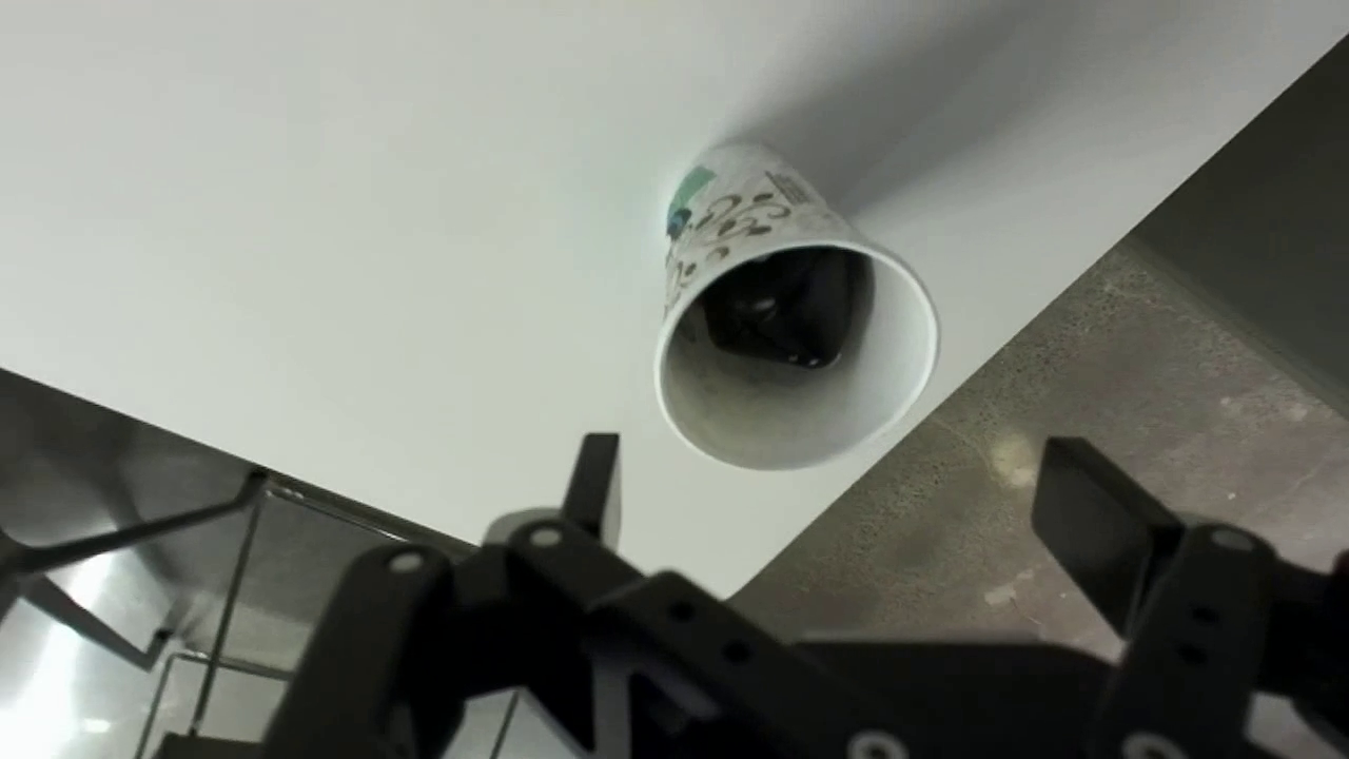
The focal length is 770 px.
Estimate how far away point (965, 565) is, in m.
1.867
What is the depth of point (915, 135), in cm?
31.6
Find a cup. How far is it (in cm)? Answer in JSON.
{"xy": [770, 414], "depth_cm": 29.0}
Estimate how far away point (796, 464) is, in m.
0.270
